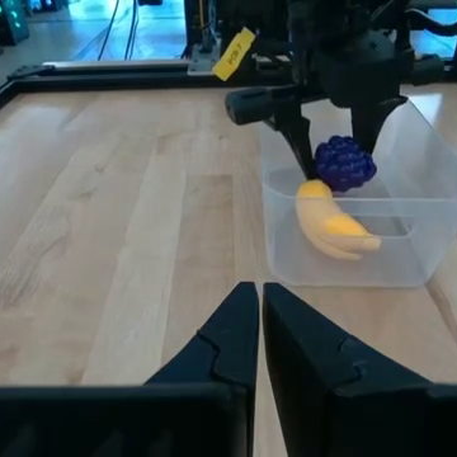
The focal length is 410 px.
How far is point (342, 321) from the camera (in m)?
0.275
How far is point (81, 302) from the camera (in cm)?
29.5
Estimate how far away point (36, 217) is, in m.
0.383
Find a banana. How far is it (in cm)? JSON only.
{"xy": [338, 235], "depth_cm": 26.5}
